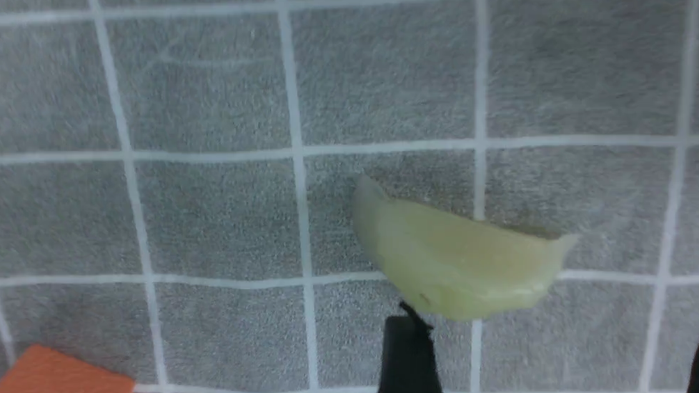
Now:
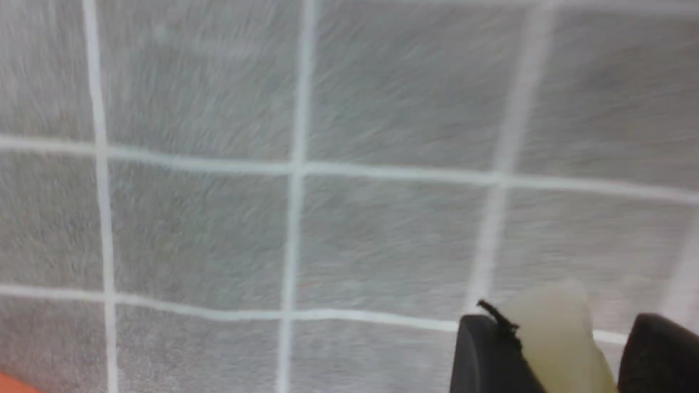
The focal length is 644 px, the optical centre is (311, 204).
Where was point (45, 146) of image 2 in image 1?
[76, 156]
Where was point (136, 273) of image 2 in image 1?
[169, 255]
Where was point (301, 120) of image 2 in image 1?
[293, 110]
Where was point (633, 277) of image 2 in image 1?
[608, 219]
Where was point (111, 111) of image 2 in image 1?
[128, 120]
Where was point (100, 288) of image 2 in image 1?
[139, 271]
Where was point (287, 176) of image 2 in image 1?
[290, 160]
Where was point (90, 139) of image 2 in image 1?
[117, 147]
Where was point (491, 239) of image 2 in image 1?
[474, 198]
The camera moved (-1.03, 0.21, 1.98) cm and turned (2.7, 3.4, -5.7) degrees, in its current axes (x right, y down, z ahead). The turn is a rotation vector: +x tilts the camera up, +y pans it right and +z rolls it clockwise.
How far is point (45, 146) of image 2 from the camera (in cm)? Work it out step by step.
In image 1: (76, 156)
Lens distortion: small
With the camera's turn undone = (76, 156) rotated by (-2.7, -3.4, 5.7) degrees = (37, 160)
Shift in y = 160 - 146 = 14 px
Pixels from centre = 160 - 204 = -44 px
Depth = (focal length * move down - pixels from centre * move ahead) / shift = (644 * 0.21 - (-44) * 1.98) / 14 = (135.24 - (-87.12)) / 14 = 222.36 / 14 = 15.9 cm
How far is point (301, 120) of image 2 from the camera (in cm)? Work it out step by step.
In image 1: (293, 110)
Lens distortion: small
With the camera's turn undone = (293, 110) rotated by (-2.7, -3.4, 5.7) degrees = (263, 137)
Shift in x = 263 - 301 = -38 px
Pixels from centre = 263 - 311 = -48 px
Depth = (focal length * move right - pixels from centre * move ahead) / shift = (644 * (-1.03) - (-48) * 1.98) / (-38) = (-663.32 - (-95.04)) / (-38) = -568.28 / (-38) = 15.0 cm
